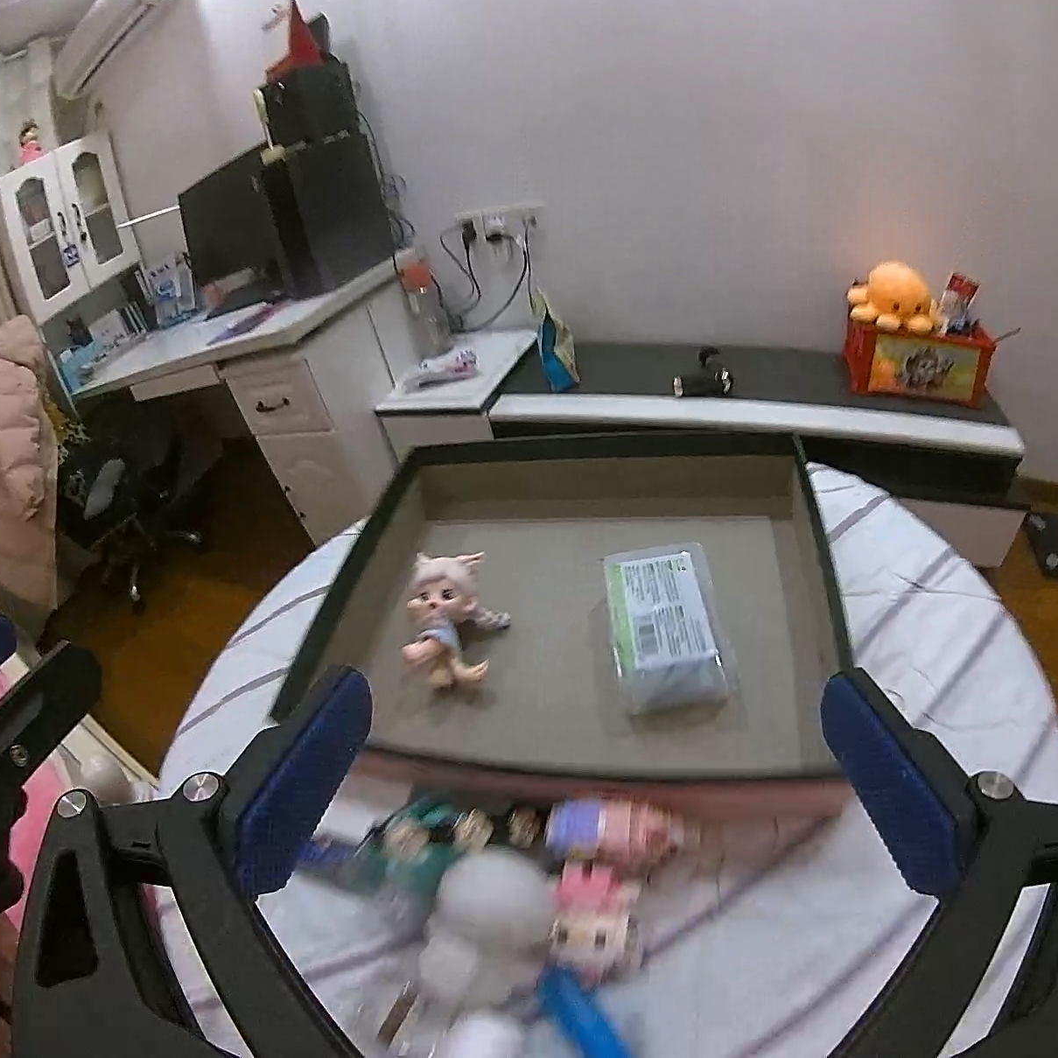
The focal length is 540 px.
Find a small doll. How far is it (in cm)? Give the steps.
Position in the image: (444, 601)
Edges: (451, 686), (463, 555)
Size in the image = √((463 − 451)² + (686 − 555)²) = 132 px
Actual size ≈ 7.6 cm
Distance from the camera = focal length × actual size / size in the image = 540 × 7.6 / 132 = 31.1 cm
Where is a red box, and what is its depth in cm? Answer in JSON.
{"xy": [945, 368], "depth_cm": 93.8}
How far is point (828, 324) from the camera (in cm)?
116.5
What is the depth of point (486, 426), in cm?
116.7
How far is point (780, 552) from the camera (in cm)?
33.4
